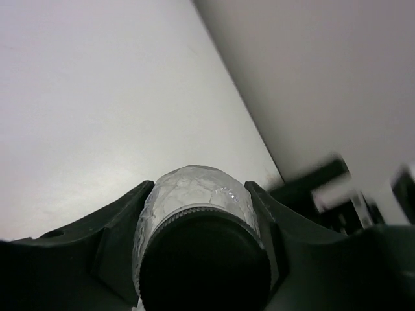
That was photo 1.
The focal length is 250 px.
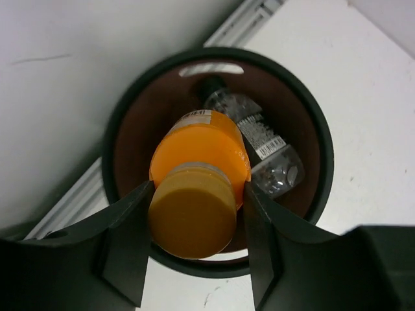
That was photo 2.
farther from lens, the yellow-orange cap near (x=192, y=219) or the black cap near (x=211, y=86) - The black cap.
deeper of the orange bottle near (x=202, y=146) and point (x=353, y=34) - Point (x=353, y=34).
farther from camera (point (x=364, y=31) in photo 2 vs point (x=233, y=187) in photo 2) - Point (x=364, y=31) in photo 2.
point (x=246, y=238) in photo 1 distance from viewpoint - 0.09 m.
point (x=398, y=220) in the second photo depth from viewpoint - 0.44 m.
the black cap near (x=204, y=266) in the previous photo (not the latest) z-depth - 0.08 m.
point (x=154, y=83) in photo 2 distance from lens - 0.23 m.
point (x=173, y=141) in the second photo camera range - 0.14 m.
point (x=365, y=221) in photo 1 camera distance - 0.23 m.
